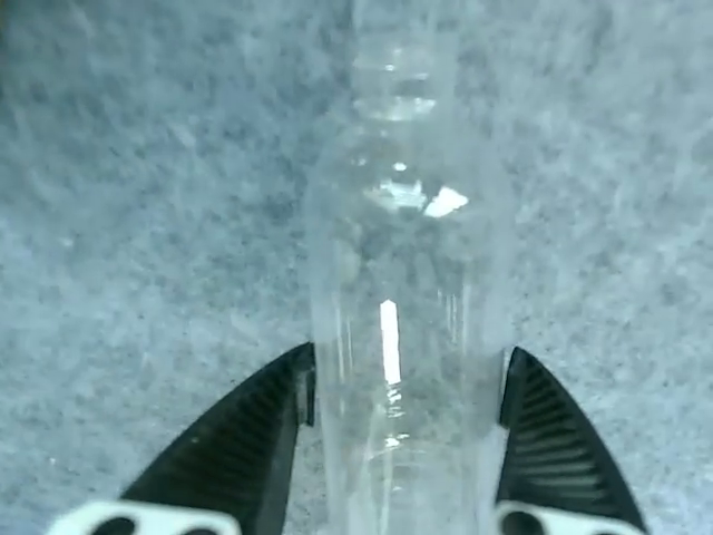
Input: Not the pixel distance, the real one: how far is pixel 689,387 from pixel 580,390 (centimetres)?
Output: About 3.0 centimetres apart.
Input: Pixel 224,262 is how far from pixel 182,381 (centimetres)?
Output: Looks like 3.7 centimetres.
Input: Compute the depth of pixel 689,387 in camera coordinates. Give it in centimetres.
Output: The depth is 13.8 centimetres.
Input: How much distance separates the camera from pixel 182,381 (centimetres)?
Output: That's 13.6 centimetres.
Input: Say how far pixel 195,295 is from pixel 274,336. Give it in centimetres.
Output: approx 2.2 centimetres
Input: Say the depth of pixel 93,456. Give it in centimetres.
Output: 14.4 centimetres from the camera.
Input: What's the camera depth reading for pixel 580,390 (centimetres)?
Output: Depth: 13.9 centimetres.
